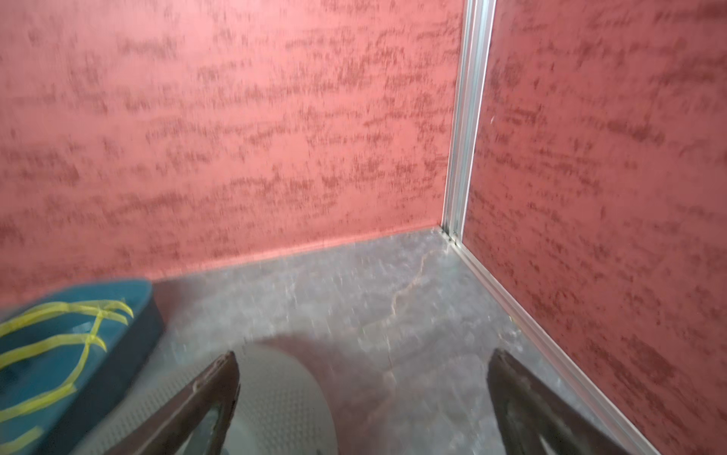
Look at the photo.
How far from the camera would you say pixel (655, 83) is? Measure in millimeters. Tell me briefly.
Estimated at 216mm.
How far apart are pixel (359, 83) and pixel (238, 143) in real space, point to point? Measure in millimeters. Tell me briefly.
Approximately 210mm.
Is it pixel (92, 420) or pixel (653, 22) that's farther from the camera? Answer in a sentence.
Pixel (92, 420) is deeper.
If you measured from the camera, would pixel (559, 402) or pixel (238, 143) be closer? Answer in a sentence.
Pixel (559, 402) is closer to the camera.
